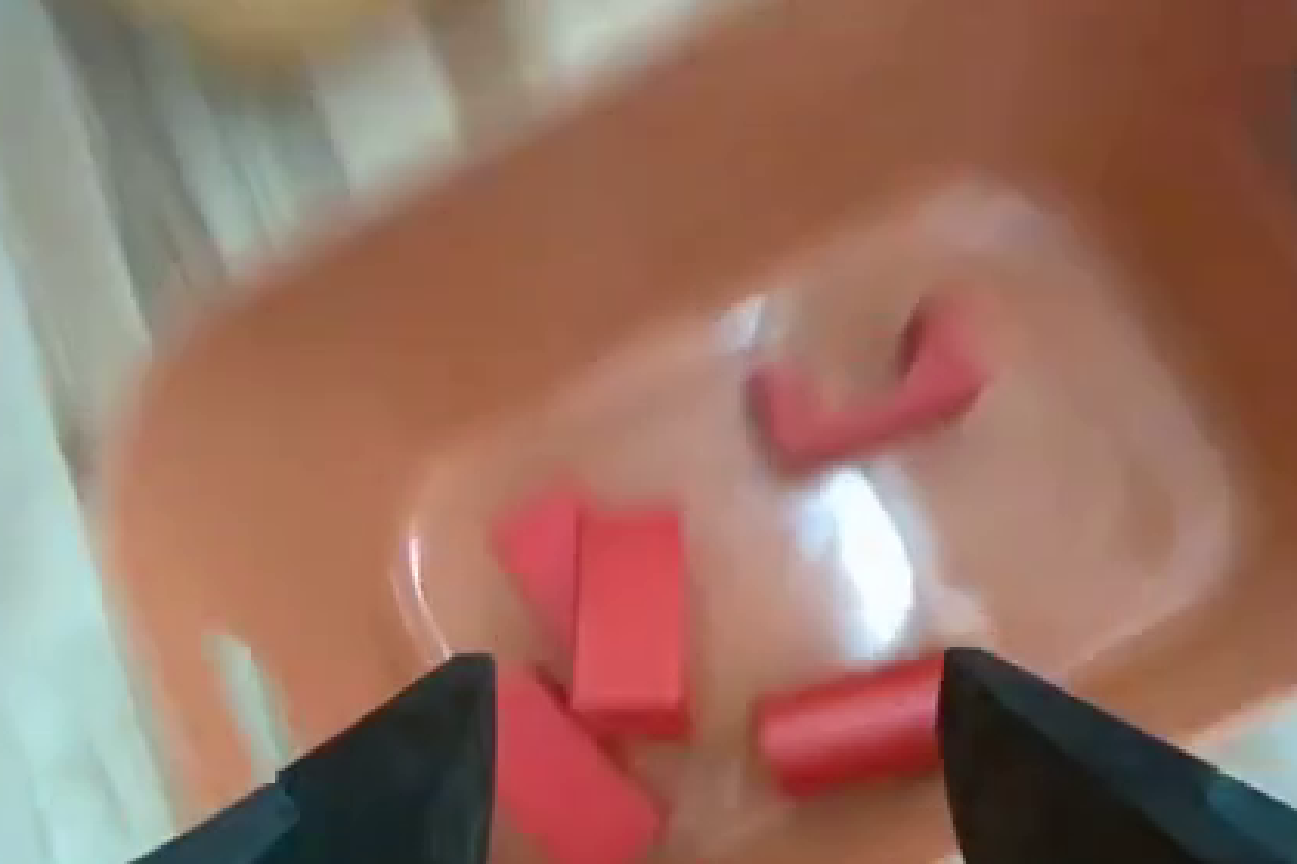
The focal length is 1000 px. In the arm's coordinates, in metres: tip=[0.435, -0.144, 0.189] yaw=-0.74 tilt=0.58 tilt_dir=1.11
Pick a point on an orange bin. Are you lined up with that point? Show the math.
Orange bin: at (1249, 503)
Going straight down, the gripper lands at: (754, 718)
Gap right in the image ≈ 0.132 m
Gap up in the image ≈ 0.057 m
Image right, in the arm's axes = (cos(yaw), sin(yaw)) = (cos(-0.74), sin(-0.74)) = (0.738, -0.674)
Image up, in the arm's axes = (-sin(yaw), cos(yaw)) = (0.674, 0.738)
Move = gap right · image right + gap up · image up = 0.132 · (0.738, -0.674) + 0.057 · (0.674, 0.738) = (0.136, -0.047) m
New position = tip + move = (0.435, -0.144) + (0.136, -0.047) = (0.571, -0.191) m
Length of the move = √(0.136² + (-0.047)²) = 0.144 m
Lined up (within 0.02 m)? 0.144 ≥ 0.02, so no
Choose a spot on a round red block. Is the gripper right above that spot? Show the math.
Round red block: at (840, 729)
Going straight down, the gripper lands at: (754, 718)
Gap right in the image ≈ 0.022 m
Gap up in the image ≈ -0.003 m
Image right, in the arm's axes = (cos(yaw), sin(yaw)) = (cos(-0.74), sin(-0.74)) = (0.738, -0.674)
Image up, in the arm's axes = (-sin(yaw), cos(yaw)) = (0.674, 0.738)
Move = gap right · image right + gap up · image up = 0.022 · (0.738, -0.674) + (-0.003) · (0.674, 0.738) = (0.014, -0.017) m
New position = tip + move = (0.435, -0.144) + (0.014, -0.017) = (0.449, -0.161) m
Length of the move = √(0.014² + (-0.017)²) = 0.022 m
Lined up (within 0.02 m)? 0.022 ≥ 0.02, so no
